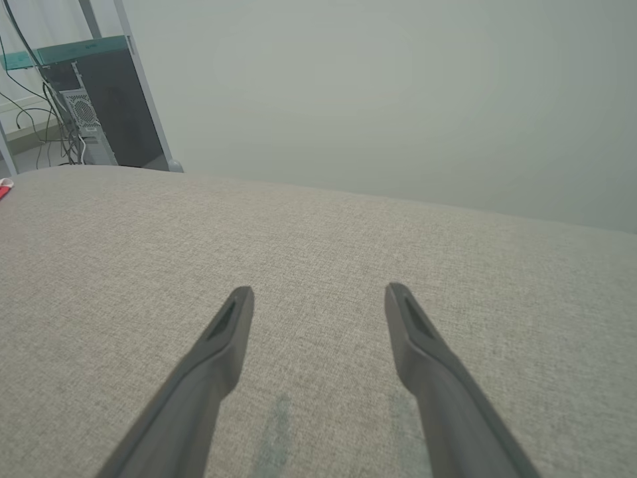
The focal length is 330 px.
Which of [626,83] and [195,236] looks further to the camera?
[626,83]

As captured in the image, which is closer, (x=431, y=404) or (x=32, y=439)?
(x=431, y=404)

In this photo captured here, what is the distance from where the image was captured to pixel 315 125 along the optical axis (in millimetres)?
571

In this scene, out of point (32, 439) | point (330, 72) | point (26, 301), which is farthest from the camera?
point (330, 72)

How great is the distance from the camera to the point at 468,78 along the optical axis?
44.6cm

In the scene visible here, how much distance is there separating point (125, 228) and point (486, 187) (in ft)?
1.619

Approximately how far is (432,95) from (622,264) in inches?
13.98

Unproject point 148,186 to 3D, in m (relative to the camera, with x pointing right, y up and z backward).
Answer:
(-0.182, 0.055, -0.344)

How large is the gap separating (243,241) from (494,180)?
42.9 centimetres

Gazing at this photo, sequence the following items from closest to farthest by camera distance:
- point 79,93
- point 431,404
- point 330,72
point 431,404, point 330,72, point 79,93

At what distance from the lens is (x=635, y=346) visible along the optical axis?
0.486 feet

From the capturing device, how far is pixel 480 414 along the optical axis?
6.4 centimetres

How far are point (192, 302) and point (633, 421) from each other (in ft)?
0.665

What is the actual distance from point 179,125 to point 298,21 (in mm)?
358

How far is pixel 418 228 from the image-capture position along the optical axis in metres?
0.245

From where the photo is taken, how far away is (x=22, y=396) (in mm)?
140

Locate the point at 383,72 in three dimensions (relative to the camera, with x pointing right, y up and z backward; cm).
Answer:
(9.6, 24.6, -48.3)

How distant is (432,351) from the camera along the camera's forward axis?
78 mm

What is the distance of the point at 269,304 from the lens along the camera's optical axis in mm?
179

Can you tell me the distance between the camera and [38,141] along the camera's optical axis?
1.409 m

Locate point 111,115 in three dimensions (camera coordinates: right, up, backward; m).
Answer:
(-0.674, 0.401, -1.041)

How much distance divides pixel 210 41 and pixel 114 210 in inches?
16.40

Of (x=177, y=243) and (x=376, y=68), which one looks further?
(x=376, y=68)
